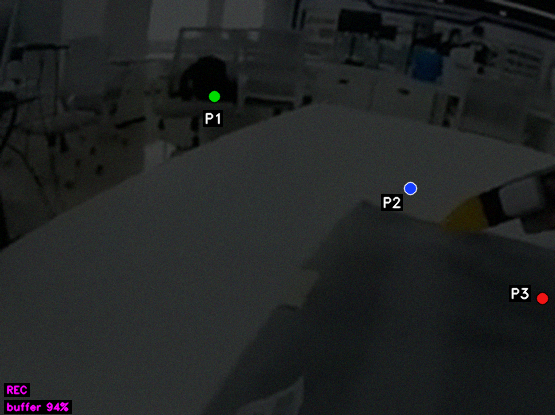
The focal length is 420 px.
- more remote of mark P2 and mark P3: mark P2
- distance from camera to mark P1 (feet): 8.3
